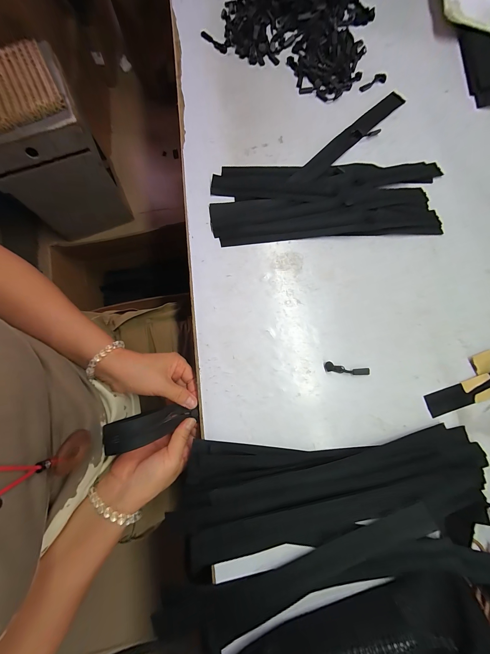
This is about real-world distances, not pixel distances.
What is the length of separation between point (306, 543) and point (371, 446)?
0.466ft

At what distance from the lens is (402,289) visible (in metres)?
0.361

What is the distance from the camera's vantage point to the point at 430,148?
41.0 centimetres

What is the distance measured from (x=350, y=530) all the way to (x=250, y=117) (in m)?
0.628

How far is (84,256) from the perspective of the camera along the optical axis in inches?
33.73

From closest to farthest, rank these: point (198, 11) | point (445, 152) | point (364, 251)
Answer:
point (364, 251) < point (445, 152) < point (198, 11)

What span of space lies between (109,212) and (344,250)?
43.05 inches

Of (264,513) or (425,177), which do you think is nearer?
(264,513)

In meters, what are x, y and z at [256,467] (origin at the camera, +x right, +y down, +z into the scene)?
(0.015, 0.176, 0.295)

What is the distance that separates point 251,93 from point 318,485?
0.625m

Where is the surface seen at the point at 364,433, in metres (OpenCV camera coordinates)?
(0.161, 0.143, 0.315)

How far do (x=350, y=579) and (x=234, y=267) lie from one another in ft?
1.382

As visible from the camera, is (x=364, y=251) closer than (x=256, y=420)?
No

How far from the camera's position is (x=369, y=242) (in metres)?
0.370

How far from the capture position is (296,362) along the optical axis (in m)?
0.333

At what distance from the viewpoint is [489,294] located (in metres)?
0.362

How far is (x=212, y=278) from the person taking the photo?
0.353m

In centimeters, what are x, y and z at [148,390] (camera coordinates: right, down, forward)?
(-12.4, 8.1, 30.1)

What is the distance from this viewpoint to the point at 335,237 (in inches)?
14.52

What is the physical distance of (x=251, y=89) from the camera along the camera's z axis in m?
0.417

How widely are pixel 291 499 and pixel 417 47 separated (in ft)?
2.729

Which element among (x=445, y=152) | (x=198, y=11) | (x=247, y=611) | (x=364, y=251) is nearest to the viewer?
(x=247, y=611)
